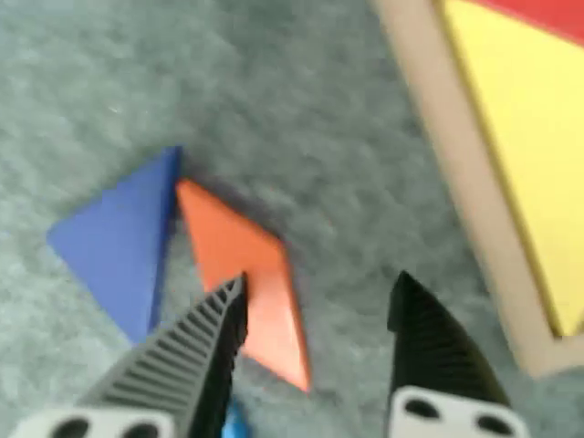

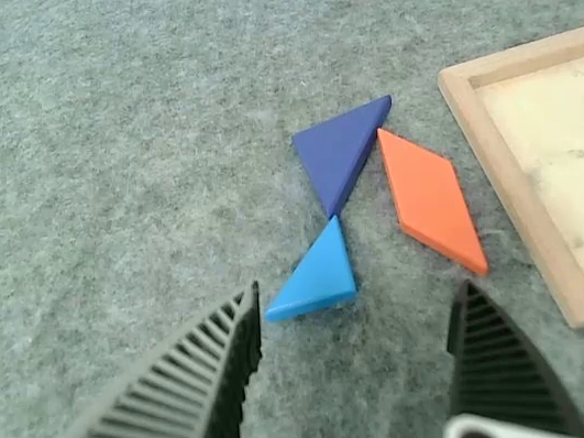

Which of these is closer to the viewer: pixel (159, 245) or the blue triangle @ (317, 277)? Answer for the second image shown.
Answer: blue triangle @ (317, 277)
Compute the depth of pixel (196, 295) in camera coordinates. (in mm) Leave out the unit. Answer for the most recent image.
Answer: 198
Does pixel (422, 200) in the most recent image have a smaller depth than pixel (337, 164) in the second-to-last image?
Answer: no
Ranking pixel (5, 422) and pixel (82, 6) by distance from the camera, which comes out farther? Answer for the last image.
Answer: pixel (82, 6)
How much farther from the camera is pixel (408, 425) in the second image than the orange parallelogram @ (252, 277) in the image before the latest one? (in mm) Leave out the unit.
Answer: 40
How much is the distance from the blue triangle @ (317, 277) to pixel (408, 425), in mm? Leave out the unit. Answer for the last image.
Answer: 57
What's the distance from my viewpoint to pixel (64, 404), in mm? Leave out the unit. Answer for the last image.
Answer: 189
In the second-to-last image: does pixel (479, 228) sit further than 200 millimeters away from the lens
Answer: no
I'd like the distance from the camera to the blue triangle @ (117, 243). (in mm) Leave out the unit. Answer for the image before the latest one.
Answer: 116
